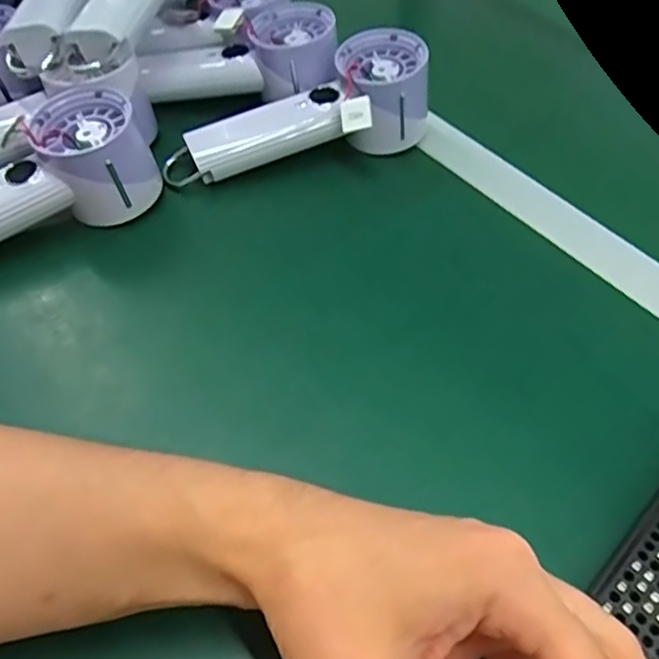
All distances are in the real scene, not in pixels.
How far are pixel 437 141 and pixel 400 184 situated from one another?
56 mm

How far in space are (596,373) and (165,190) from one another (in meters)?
0.293

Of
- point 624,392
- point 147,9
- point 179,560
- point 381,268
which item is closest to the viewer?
point 179,560

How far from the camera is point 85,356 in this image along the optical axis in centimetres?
34.2

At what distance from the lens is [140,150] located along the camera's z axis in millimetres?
382

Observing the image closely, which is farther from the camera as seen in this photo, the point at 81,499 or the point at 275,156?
the point at 275,156

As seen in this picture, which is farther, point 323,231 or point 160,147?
point 160,147

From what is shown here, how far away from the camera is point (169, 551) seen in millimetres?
215

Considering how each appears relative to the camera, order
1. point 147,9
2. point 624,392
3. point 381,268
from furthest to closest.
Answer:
point 147,9 > point 381,268 > point 624,392

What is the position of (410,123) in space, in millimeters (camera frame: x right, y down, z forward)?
(56, -144, 440)

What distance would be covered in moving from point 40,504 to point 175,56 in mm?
357

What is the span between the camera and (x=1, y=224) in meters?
0.372

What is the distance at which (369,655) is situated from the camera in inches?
6.99

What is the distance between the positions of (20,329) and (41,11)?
228 millimetres

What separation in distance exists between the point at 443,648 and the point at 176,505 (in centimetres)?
10.0

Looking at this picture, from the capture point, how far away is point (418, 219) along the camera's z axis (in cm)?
41.3

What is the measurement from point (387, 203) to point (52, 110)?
21.5cm

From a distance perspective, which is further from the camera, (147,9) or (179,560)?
(147,9)

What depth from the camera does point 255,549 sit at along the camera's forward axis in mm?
210

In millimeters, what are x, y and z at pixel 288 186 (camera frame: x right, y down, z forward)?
(-27, -95, 420)

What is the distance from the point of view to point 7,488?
22.0cm

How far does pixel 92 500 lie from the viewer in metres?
0.223

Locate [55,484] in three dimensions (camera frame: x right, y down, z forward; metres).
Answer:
(-0.098, 0.055, 0.225)
